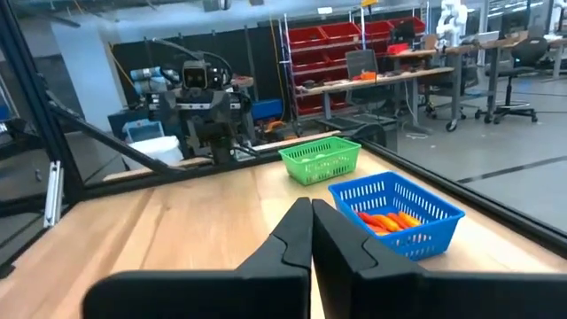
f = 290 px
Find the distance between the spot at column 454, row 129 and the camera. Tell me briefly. The spot at column 454, row 129 appears at a camera distance of 337.2 cm.
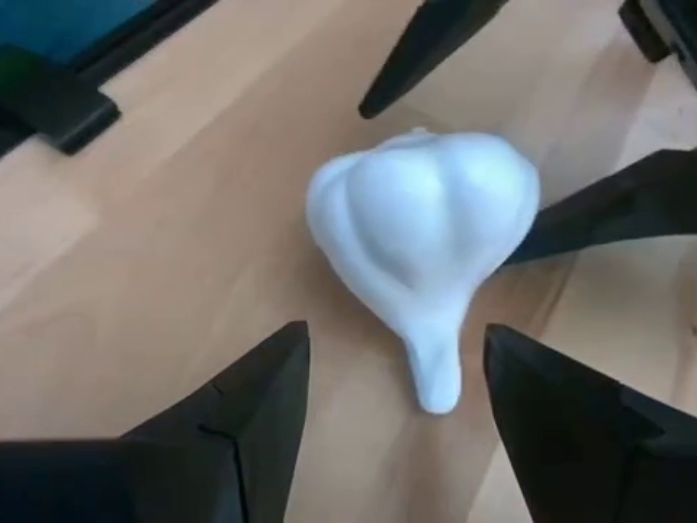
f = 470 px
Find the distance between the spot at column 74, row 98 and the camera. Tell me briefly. The spot at column 74, row 98 appears at a camera distance of 16.6 cm.
